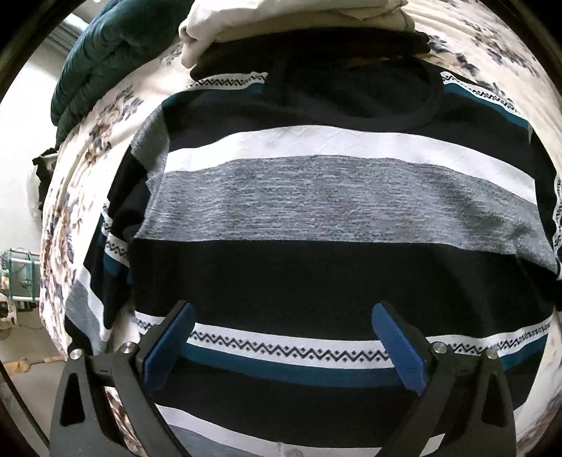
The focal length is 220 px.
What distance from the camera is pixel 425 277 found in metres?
0.128

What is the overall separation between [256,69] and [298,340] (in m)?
0.275

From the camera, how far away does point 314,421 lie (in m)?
0.128

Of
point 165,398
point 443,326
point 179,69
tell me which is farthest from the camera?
point 179,69

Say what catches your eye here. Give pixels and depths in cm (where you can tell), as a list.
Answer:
- striped shirt [316, 210]: 15.3 cm
- floral bedspread [87, 158]

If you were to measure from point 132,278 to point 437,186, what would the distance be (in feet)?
0.956

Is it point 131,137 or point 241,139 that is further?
point 131,137

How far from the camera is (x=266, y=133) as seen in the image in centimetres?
17.2

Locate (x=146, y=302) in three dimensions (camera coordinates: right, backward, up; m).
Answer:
(-0.137, -0.173, -0.063)

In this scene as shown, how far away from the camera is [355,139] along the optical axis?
0.504 feet

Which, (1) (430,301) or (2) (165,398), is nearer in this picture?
(1) (430,301)

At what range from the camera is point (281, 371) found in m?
0.142

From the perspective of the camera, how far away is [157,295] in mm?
171

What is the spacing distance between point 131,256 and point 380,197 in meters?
0.237

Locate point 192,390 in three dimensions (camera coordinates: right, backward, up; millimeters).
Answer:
(-89, -152, -144)

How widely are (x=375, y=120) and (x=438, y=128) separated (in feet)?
0.202

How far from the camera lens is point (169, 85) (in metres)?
0.229

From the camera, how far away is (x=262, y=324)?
150 mm
